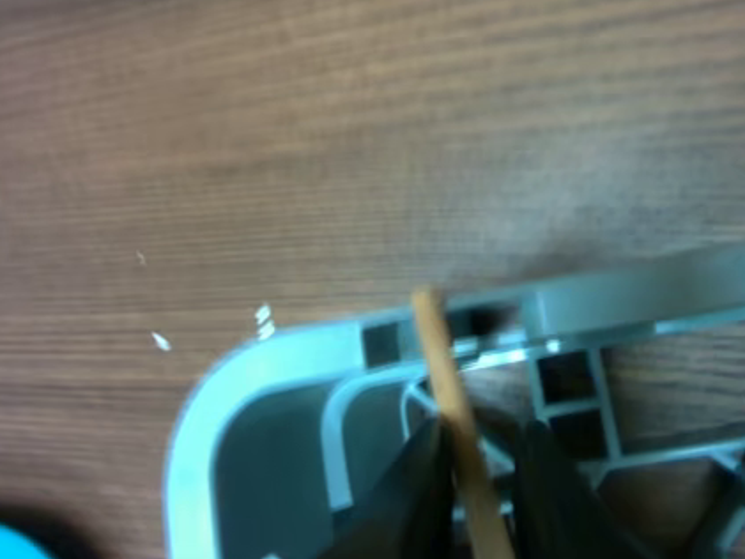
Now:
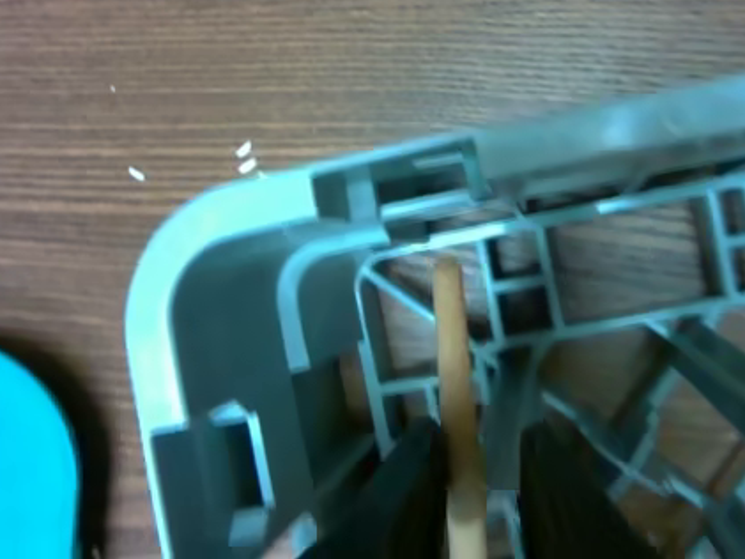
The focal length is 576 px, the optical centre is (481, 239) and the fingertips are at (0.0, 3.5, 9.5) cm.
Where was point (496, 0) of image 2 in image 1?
[504, 158]
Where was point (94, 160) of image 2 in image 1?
[124, 325]
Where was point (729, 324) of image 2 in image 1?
out of view
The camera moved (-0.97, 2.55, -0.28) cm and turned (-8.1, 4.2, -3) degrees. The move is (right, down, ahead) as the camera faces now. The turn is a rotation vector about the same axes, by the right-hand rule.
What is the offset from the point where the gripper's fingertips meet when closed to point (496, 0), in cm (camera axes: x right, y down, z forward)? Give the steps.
In image 1: (504, 158)
Lens distortion: small
With the camera's turn undone = (504, 158) rotated by (8.1, -4.2, 3) degrees = (468, 73)
Disparity in y = 73 - 0 = 73 px
Pixels from centre = 73 - 239 = -166 px
Depth = (focal length * move down - pixels from centre * move ahead) / disparity = (576 * 2.55 - (-166) * (-0.28)) / 73 = (1468.8 - 46.48) / 73 = 1422.32 / 73 = 19.5 cm
Right of the camera = (x - centre x) * depth / focal length = (496 - 481) * 19.5 / 576 = 0.5 cm
Down from the camera = (y - centre y) * depth / focal length = (0 - 239) * 19.5 / 576 = -8.1 cm
From the fingertips = (right, down, depth) - fingertips = (0.5, -8.1, 19.5) - (0.0, 3.5, 9.5) = (0.5, -11.6, 10.0) cm
Between the fingers? no
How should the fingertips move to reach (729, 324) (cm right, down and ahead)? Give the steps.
In image 1: out of view, so can't triangulate
Depth by eye: about 18.8 cm
Right of the camera = (x - centre x) * depth / focal length = (729 - 481) * 18.8 / 576 = 8.1 cm
Down from the camera = (y - centre y) * depth / focal length = (324 - 239) * 18.8 / 576 = 2.8 cm
From the fingertips = (right, down, depth) - fingertips = (8.1, 2.8, 18.8) - (0.0, 3.5, 9.5) = (8.1, -0.7, 9.3) cm
Between the fingers? no
